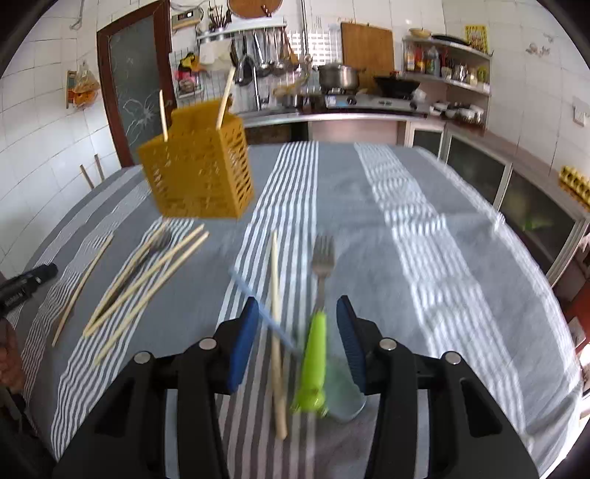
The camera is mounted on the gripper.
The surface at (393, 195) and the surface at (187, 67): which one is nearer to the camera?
the surface at (393, 195)
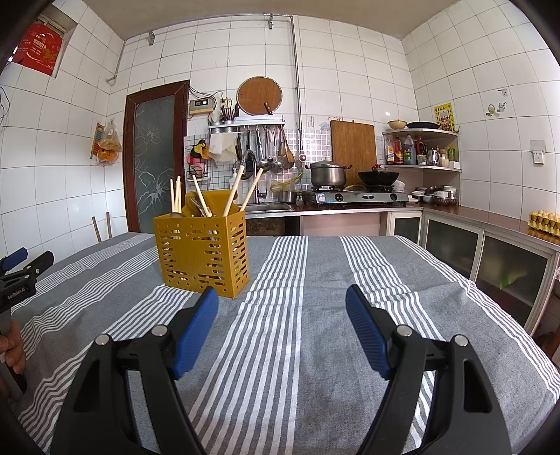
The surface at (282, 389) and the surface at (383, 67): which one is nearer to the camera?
the surface at (282, 389)
